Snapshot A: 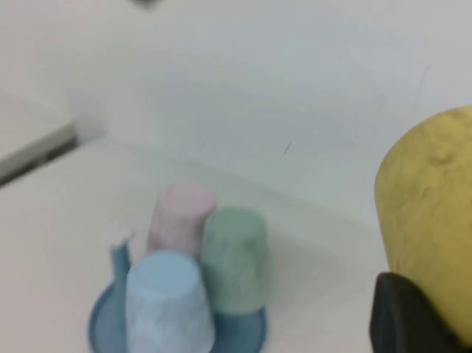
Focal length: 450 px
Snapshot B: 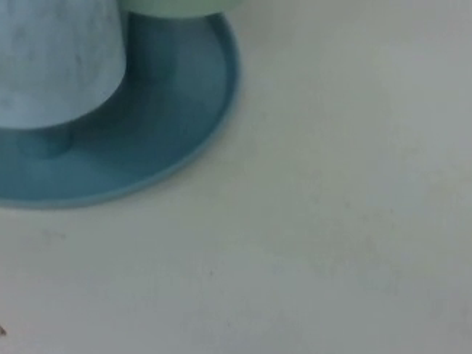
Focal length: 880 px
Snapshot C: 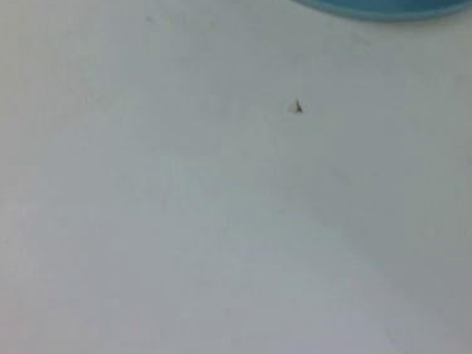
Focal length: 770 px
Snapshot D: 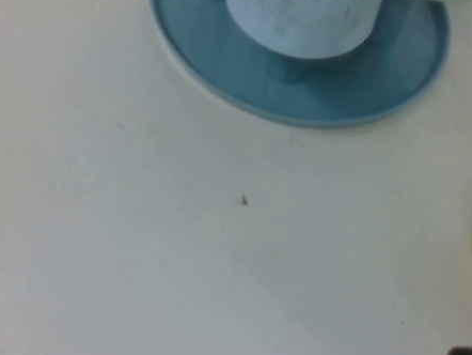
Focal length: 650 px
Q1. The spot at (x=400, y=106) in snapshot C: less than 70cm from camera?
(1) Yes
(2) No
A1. 1

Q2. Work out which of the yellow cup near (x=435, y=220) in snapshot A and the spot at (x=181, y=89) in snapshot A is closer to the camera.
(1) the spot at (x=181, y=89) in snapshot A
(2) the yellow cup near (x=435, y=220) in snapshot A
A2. 2

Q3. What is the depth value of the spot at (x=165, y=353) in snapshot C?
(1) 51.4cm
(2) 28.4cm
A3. 2

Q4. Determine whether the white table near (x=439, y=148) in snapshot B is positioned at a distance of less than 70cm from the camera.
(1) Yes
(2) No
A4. 1

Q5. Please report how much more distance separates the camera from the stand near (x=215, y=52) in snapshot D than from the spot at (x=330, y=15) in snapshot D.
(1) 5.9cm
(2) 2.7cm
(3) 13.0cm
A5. 1

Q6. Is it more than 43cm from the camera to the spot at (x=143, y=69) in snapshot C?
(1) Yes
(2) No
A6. 2

